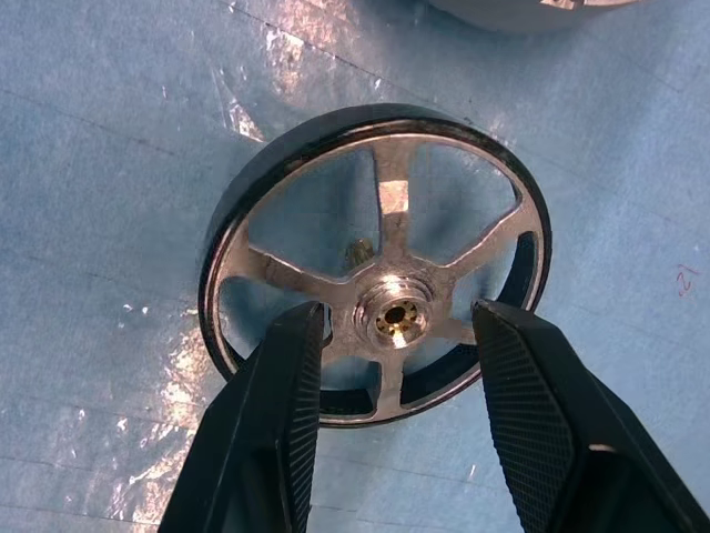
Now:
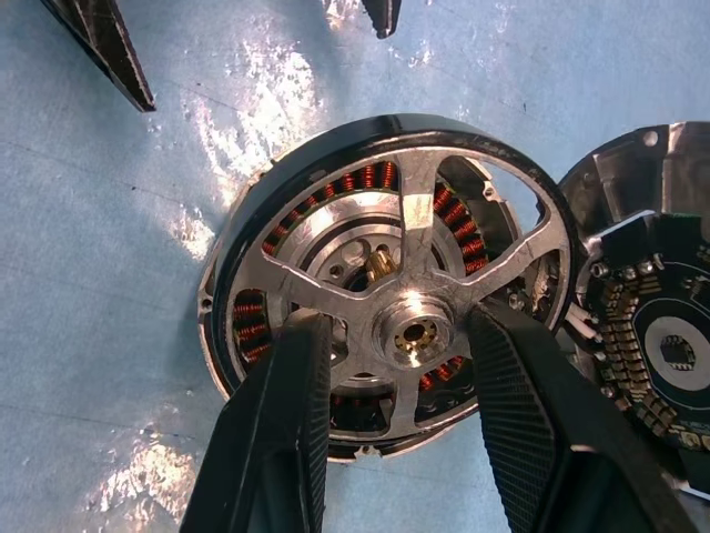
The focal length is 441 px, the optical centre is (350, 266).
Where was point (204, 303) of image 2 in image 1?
on the gripper
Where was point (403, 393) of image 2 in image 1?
moved
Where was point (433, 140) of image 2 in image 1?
moved
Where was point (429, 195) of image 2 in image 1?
moved
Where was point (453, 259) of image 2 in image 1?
moved
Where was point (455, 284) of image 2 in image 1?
moved
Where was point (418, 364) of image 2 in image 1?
moved
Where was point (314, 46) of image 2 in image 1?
out of view
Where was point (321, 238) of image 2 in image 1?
moved
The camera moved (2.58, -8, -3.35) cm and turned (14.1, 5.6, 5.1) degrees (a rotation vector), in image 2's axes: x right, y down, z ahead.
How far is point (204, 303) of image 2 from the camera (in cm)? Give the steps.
In image 1: it moves with the camera, so can't triangulate
Depth: about 10.2 cm
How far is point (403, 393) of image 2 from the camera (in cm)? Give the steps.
In image 1: it moved, so can't triangulate
Depth: about 10.2 cm
